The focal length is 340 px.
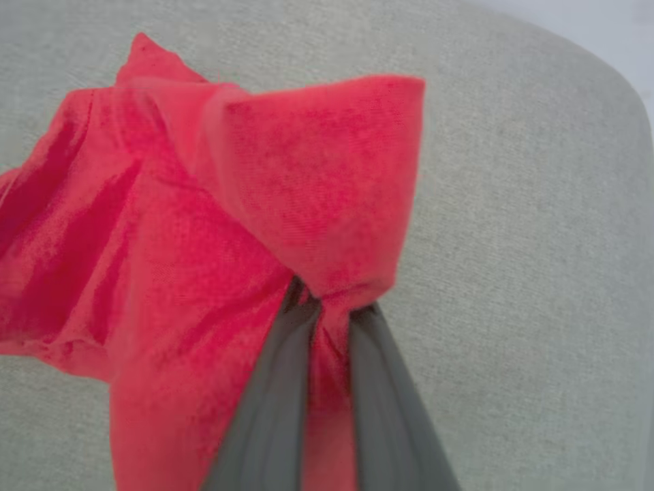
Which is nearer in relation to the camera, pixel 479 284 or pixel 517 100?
pixel 479 284

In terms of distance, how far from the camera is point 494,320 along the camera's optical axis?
214 millimetres

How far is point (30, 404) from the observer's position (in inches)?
6.66

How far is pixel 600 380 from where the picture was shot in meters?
0.220

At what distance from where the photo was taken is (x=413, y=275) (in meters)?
0.210

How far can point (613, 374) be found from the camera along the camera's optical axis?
0.223 m

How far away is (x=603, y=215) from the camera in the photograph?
250 millimetres

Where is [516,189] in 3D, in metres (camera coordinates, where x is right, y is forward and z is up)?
(0.136, 0.239, 0.040)

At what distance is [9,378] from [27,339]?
34 mm

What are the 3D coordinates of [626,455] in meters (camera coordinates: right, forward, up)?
(0.200, 0.213, -0.140)

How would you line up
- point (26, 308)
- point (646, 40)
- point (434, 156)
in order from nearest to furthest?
point (26, 308)
point (434, 156)
point (646, 40)

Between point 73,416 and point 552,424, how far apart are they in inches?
11.04

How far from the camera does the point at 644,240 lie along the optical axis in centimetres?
25.3

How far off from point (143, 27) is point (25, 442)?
10.28 inches

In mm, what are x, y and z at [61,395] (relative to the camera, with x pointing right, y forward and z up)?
(-141, 171, -80)

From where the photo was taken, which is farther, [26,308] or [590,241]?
[590,241]

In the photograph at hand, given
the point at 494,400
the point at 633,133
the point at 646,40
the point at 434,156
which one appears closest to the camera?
the point at 494,400

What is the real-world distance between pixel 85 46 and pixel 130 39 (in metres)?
0.029

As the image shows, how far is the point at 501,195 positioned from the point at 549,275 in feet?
0.210

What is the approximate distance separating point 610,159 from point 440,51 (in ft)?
0.545

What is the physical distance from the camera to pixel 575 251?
0.237m

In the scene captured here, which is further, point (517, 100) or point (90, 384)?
point (517, 100)

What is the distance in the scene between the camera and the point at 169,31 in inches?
8.78
